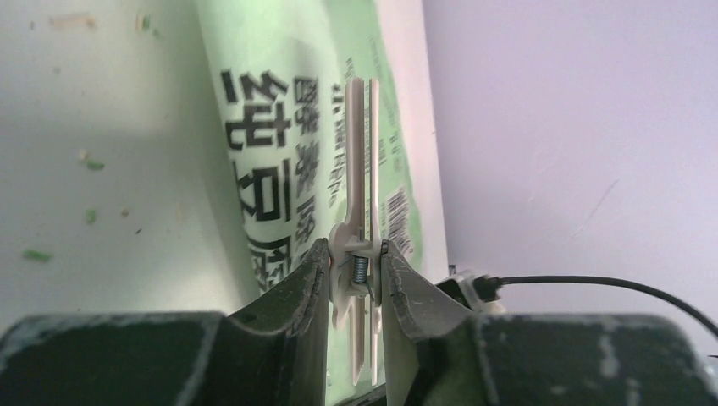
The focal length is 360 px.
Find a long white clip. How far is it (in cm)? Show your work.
Location: (355, 249)
Edges: (331, 231), (379, 231)
Size in pixels = 379 - 331 = 48 px
True size ≈ 1.9 cm
Depth = focal length × true size / size in pixels = 360 × 1.9 / 48 = 14.2 cm
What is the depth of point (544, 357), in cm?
3.1
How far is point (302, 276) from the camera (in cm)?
10.2
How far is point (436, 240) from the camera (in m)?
0.631
